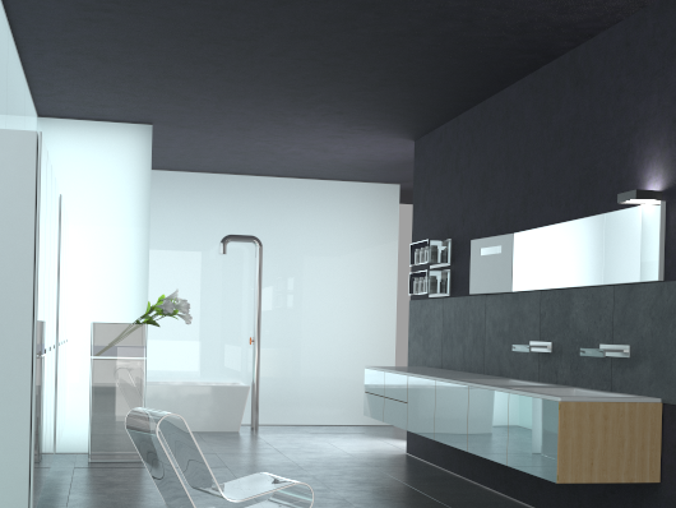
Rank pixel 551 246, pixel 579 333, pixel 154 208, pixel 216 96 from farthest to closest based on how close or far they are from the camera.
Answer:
pixel 154 208, pixel 216 96, pixel 551 246, pixel 579 333

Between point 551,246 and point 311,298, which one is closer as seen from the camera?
point 551,246

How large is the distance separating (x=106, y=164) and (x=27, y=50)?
3251mm

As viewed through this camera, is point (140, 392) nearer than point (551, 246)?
No

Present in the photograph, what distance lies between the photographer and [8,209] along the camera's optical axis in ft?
21.5

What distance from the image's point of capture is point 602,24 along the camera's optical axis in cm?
845

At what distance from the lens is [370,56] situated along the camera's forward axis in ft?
31.8

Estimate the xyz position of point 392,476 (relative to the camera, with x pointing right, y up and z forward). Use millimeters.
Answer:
(551, -2265, 11373)

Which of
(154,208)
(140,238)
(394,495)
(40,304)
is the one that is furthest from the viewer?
(154,208)

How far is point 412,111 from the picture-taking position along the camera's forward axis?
11985 millimetres

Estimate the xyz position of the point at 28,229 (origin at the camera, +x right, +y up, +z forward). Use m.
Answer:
(-1.77, 0.14, 6.58)

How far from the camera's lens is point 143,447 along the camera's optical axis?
8184 millimetres

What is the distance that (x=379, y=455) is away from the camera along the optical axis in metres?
13.3

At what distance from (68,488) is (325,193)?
8.30 meters

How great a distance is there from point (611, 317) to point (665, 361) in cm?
88

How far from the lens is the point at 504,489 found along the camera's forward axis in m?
10.2

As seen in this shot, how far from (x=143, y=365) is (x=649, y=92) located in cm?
655

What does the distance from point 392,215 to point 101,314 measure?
19.9 feet

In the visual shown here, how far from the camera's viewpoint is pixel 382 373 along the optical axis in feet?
38.9

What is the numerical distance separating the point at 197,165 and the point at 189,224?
3.35ft

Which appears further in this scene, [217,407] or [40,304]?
[217,407]

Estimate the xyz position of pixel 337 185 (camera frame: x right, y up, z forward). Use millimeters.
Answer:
(-4, 1040, 17547)

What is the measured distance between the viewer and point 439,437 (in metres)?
9.74
